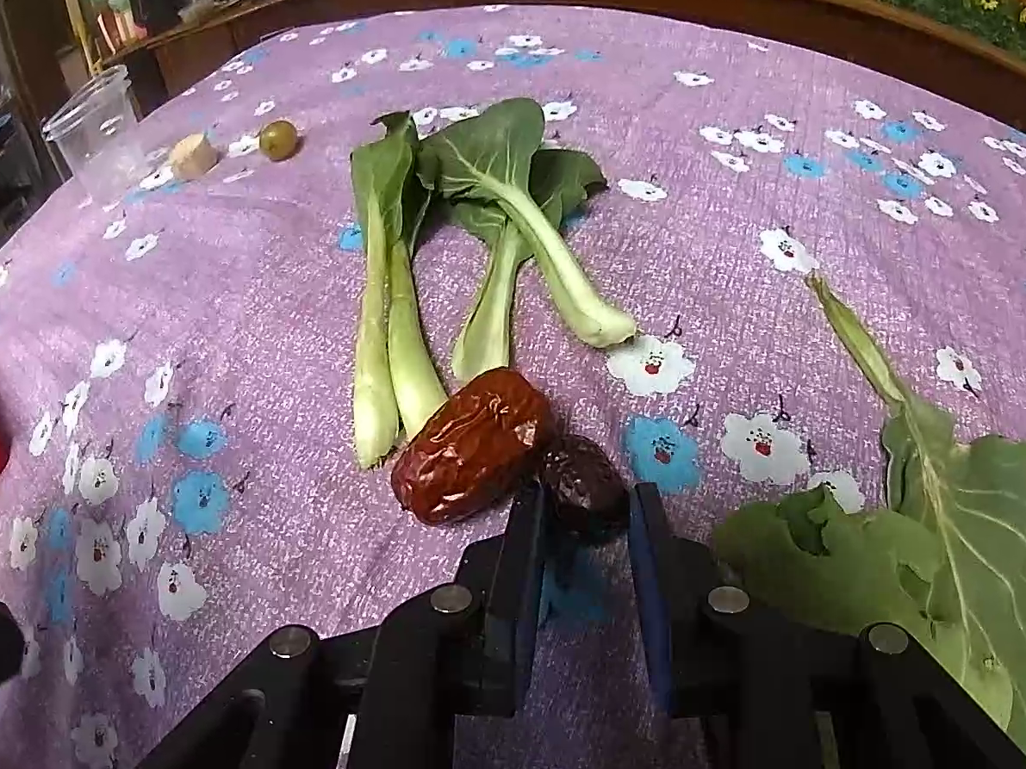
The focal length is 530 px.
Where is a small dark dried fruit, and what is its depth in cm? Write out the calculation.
Pixel: (475, 448)
Edges: (413, 514), (533, 387)
Size in the image = √((533 - 413)² + (514 - 387)²) = 175 px
Actual size ≈ 4.2 cm
Distance = focal length × actual size / size in the image = 530 × 4.2 / 175 = 12.7 cm
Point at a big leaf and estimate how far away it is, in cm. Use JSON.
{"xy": [1007, 579], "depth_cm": 10.2}
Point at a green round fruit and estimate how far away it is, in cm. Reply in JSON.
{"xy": [279, 140], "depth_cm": 25.0}
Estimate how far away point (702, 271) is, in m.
0.19
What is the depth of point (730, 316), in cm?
17.2
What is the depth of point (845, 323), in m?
0.17
